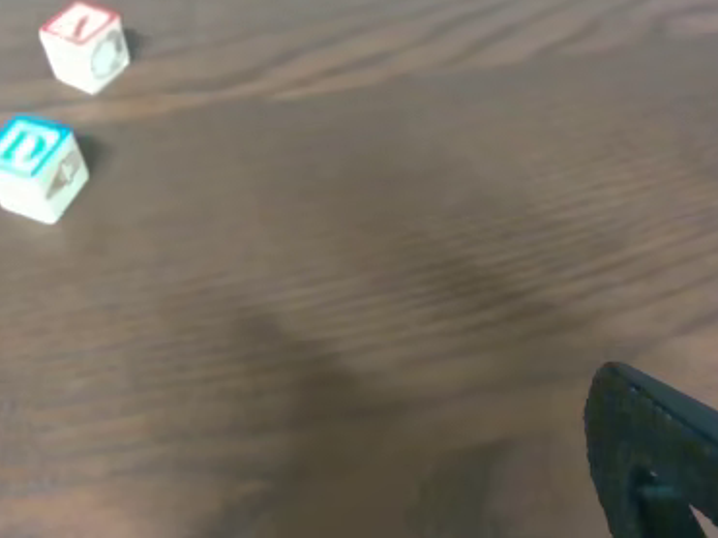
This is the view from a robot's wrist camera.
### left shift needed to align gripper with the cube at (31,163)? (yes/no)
yes

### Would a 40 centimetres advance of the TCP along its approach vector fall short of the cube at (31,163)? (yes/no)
no

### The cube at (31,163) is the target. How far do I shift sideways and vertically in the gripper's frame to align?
left: 9.9 centimetres; down: 2.6 centimetres

